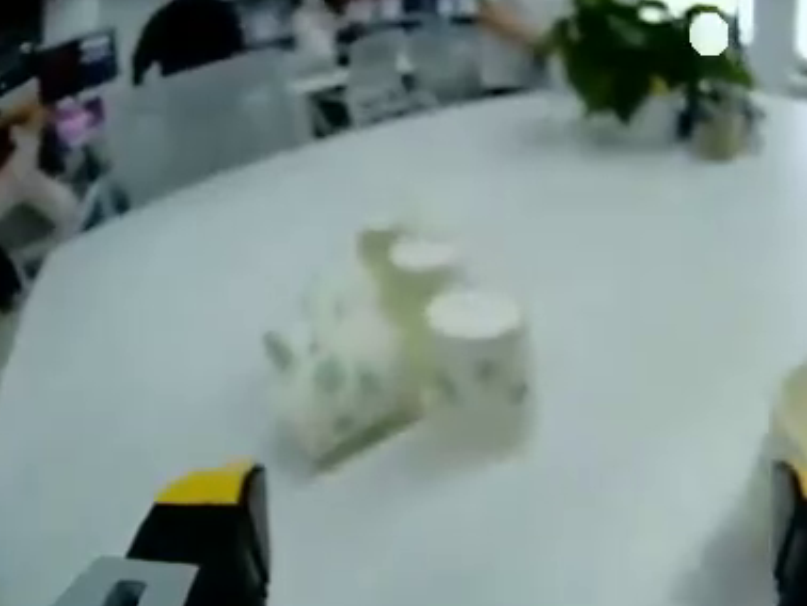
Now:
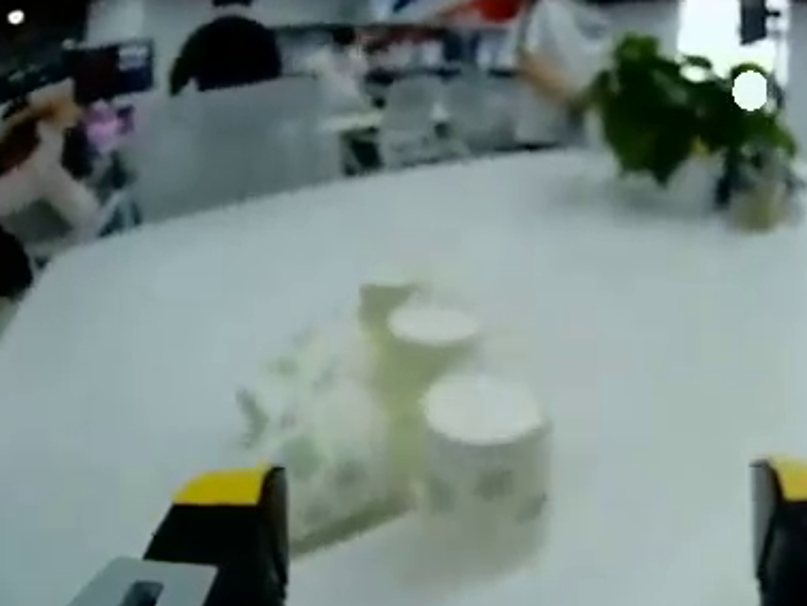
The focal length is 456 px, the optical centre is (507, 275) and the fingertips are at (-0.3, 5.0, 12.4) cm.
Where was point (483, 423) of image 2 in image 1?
[476, 325]
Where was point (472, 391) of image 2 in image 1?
[464, 303]
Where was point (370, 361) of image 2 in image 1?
[374, 293]
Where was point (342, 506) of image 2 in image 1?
[365, 416]
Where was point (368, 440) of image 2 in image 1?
[382, 355]
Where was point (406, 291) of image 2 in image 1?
[394, 233]
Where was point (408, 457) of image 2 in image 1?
[416, 368]
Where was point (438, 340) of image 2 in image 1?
[433, 265]
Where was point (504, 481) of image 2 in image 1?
[497, 367]
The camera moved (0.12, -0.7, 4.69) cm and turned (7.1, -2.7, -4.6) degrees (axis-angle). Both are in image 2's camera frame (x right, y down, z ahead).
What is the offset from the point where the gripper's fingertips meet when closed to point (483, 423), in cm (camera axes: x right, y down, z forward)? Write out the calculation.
In image 1: (476, 325)
Lens distortion: too large to triangulate
Estimated depth ≈ 16.7 cm
Right of the camera ≈ -0.9 cm
Down from the camera ≈ 5.6 cm
From the fingertips = (right, down, depth) - fingertips = (-0.9, 5.6, 16.7) - (-0.3, 5.0, 12.4) = (-0.6, 0.6, 4.3) cm
Would the fingertips close on that exact spot? no
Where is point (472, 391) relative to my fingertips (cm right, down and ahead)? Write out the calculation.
In image 1: (464, 303)
Lens distortion: too large to triangulate
Estimated depth ≈ 18.7 cm
Right of the camera = (x - centre x) × depth / focal length = (472 - 507) × 18.7 / 456 = -1.4 cm
Down from the camera = (y - centre y) × depth / focal length = (391 - 275) × 18.7 / 456 = 4.8 cm
From the fingertips = (right, down, depth) - fingertips = (-1.4, 4.8, 18.7) - (-0.3, 5.0, 12.4) = (-1.1, -0.2, 6.3) cm
Would the fingertips close on that exact spot? no
